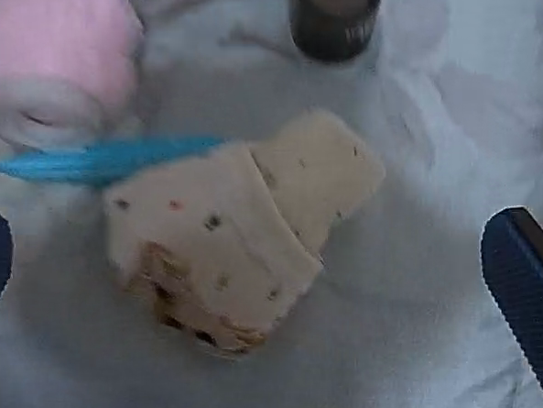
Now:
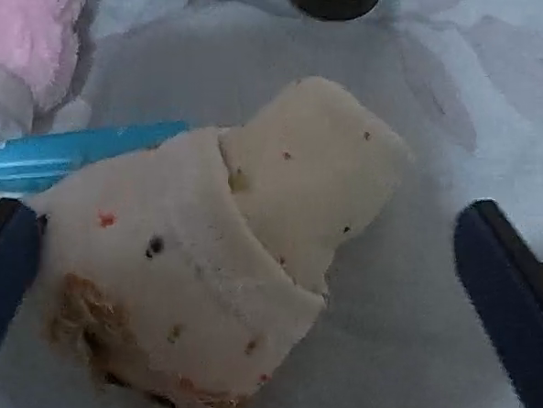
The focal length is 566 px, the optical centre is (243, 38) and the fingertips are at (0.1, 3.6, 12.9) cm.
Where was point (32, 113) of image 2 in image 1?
[102, 125]
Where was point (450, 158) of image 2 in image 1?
[415, 171]
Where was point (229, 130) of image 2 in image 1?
[256, 144]
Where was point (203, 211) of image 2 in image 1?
[246, 198]
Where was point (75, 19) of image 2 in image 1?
[135, 54]
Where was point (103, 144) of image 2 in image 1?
[161, 150]
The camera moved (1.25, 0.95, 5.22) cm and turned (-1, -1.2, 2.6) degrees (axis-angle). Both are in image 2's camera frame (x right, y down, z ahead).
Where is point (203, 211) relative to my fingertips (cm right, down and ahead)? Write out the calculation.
Same point in image 1: (246, 198)
Lens distortion: small
Corrected for the turn = (246, 198) rotated by (1, 1.2, -2.6) degrees = (265, 187)
Parallax in x = 265 - 203 = 62 px
Pixels from centre = 265 - 243 = 22 px
Depth = (focal length * move right - pixels from centre * move ahead) / parallax = (566 * 1.25 - 22 * 5.22) / 62 = (707.5 - 114.84) / 62 = 592.66 / 62 = 9.6 cm
Right of the camera = (x - centre x) * depth / focal length = (203 - 243) * 9.6 / 566 = -0.7 cm
Down from the camera = (y - centre y) * depth / focal length = (211 - 38) * 9.6 / 566 = 2.9 cm
From the fingertips = (right, down, depth) - fingertips = (-0.7, 2.9, 9.6) - (0.1, 3.6, 12.9) = (-0.8, -0.7, -3.3) cm
Would the fingertips close on that exact spot? maybe
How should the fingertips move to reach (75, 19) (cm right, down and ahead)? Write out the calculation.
Same point in image 1: (135, 54)
Lens distortion: small
Corrected for the turn = (135, 54) rotated by (1, 1.2, -2.6) degrees = (148, 49)
Parallax in x = 148 - 75 = 73 px
Pixels from centre = 148 - 243 = -95 px
Depth = (focal length * move right - pixels from centre * move ahead) / parallax = (566 * 1.25 - (-95) * 5.22) / 73 = (707.5 - (-495.9)) / 73 = 1203.4 / 73 = 16.5 cm
Right of the camera = (x - centre x) * depth / focal length = (75 - 243) * 16.5 / 566 = -4.9 cm
Down from the camera = (y - centre y) * depth / focal length = (19 - 38) * 16.5 / 566 = -0.6 cm
From the fingertips = (right, down, depth) - fingertips = (-4.9, -0.6, 16.5) - (0.1, 3.6, 12.9) = (-5.0, -4.2, 3.6) cm
Would the fingertips close on that exact spot? no
